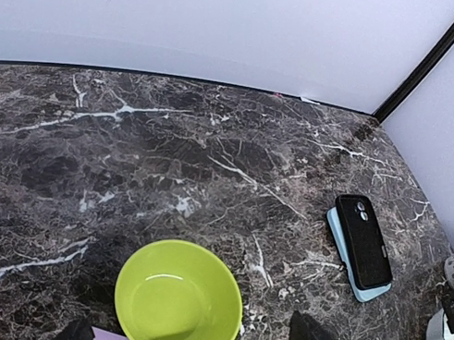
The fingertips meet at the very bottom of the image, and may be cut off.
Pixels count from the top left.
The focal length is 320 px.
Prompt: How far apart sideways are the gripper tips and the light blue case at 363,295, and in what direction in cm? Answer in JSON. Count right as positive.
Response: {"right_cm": 24.8}

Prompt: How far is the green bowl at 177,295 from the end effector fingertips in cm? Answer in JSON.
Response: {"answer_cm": 20.7}

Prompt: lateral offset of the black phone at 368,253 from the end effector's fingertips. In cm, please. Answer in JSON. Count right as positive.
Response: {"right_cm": 26.9}

